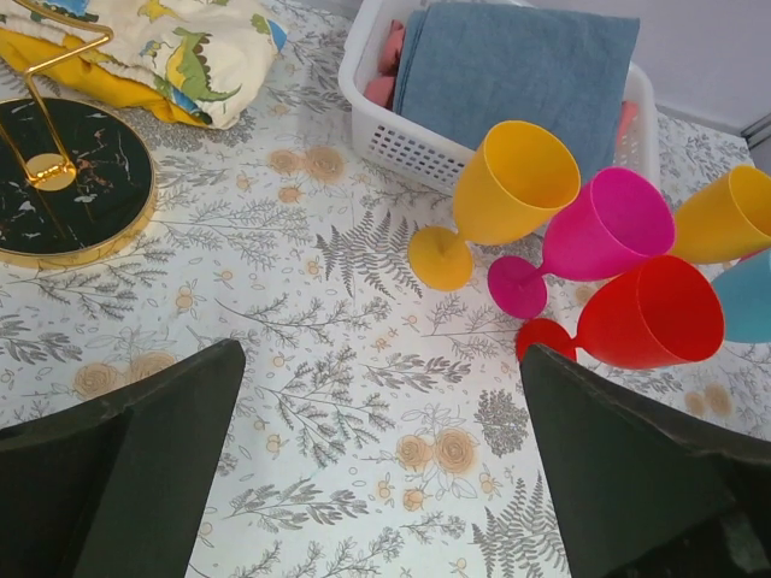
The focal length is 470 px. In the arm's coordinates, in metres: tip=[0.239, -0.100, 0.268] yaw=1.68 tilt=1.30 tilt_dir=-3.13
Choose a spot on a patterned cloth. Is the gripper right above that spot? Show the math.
Patterned cloth: pixel (381, 452)
Where the gripper would land: (272, 440)
Offset right in the image ≈ 0.093 m
Offset up in the image ≈ -0.006 m
Image right, in the arm's axes = (cos(yaw), sin(yaw)) = (cos(1.68), sin(1.68)) = (-0.109, 0.994)
Image up, in the arm's axes = (-sin(yaw), cos(yaw)) = (-0.994, -0.109)
Move = offset right · image right + offset up · image up = 0.093 · (-0.109, 0.994) + (-0.006) · (-0.994, -0.109) = (-0.004, 0.093) m
Target = tip + move = (0.239, -0.100) + (-0.004, 0.093) = (0.235, -0.007) m
Length of the move = √((-0.004)² + 0.093²) = 0.093 m
Lined up (within 0.02 m)? 0.093 ≥ 0.02, so no
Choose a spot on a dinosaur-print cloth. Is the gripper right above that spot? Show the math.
Dinosaur-print cloth: pixel (205, 53)
Where the gripper would land: (272, 440)
Offset right in the image ≈ -0.099 m
Offset up in the image ≈ 0.326 m
Image right, in the arm's axes = (cos(yaw), sin(yaw)) = (cos(1.68), sin(1.68)) = (-0.109, 0.994)
Image up, in the arm's axes = (-sin(yaw), cos(yaw)) = (-0.994, -0.109)
Move = offset right · image right + offset up · image up = -0.099 · (-0.109, 0.994) + 0.326 · (-0.994, -0.109) = (-0.313, -0.134) m
Target = tip + move = (0.239, -0.100) + (-0.313, -0.134) = (-0.074, -0.234) m
Length of the move = √((-0.313)² + (-0.134)²) = 0.340 m
Lined up (within 0.02 m)? 0.340 ≥ 0.02, so no
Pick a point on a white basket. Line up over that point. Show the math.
White basket: pixel (387, 139)
Where the gripper would land: (272, 440)
Offset right in the image ≈ 0.074 m
Offset up in the image ≈ 0.275 m
Image right, in the arm's axes = (cos(yaw), sin(yaw)) = (cos(1.68), sin(1.68)) = (-0.109, 0.994)
Image up, in the arm's axes = (-sin(yaw), cos(yaw)) = (-0.994, -0.109)
Move = offset right · image right + offset up · image up = 0.074 · (-0.109, 0.994) + 0.275 · (-0.994, -0.109) = (-0.281, 0.044) m
Target = tip + move = (0.239, -0.100) + (-0.281, 0.044) = (-0.042, -0.056) m
Length of the move = √((-0.281)² + 0.044²) = 0.284 m
Already lined up (within 0.02 m)? 0.284 ≥ 0.02, so no
